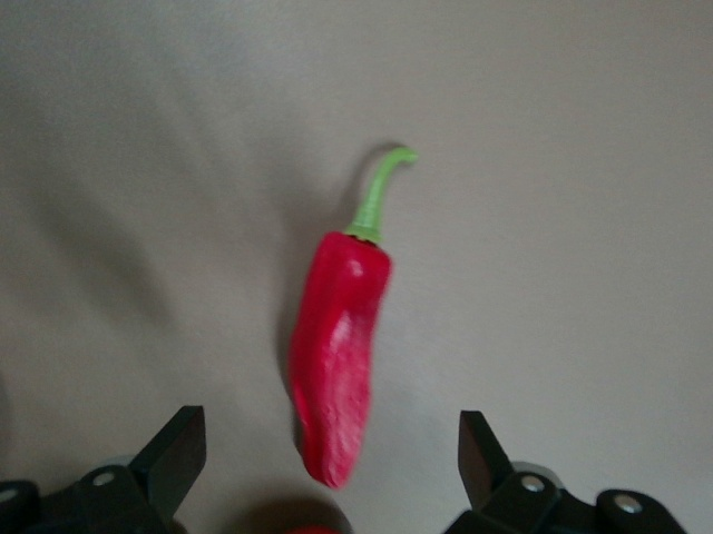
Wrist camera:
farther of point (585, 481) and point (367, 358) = point (585, 481)
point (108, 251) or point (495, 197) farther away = point (495, 197)
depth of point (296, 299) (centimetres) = 21.2
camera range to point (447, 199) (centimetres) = 21.6
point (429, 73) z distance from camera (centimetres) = 19.9
